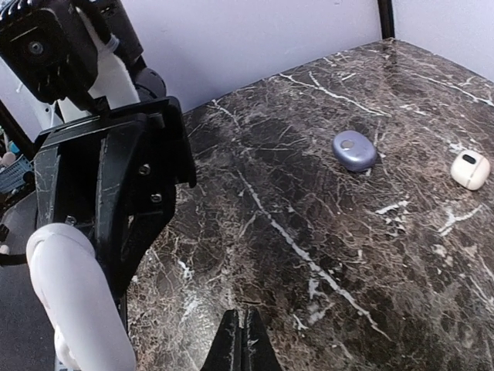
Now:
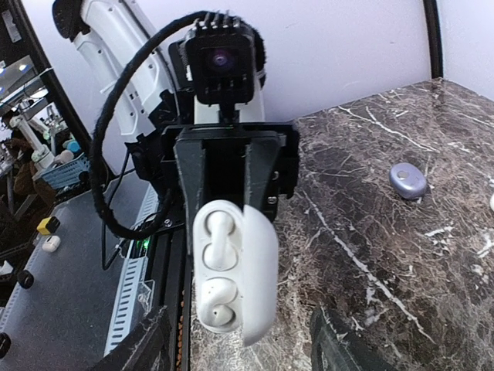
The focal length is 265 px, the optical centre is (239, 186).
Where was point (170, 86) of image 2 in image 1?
hidden
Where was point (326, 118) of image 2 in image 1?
[265, 87]
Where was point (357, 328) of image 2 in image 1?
[300, 327]
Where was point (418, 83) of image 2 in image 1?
[367, 45]
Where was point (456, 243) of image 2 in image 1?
[413, 220]
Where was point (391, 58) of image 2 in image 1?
[337, 20]
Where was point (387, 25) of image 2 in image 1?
out of view
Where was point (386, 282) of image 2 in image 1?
[331, 271]
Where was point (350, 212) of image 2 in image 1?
[289, 190]
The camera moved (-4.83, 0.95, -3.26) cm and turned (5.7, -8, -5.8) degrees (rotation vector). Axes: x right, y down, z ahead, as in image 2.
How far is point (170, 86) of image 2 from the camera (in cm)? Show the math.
In image 1: hidden, so can't triangulate
Depth by eye ≈ 27.8 cm
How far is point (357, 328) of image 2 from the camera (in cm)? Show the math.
In image 1: (300, 327)
Lens distortion: too large to triangulate
Depth by eye ≈ 21.4 cm
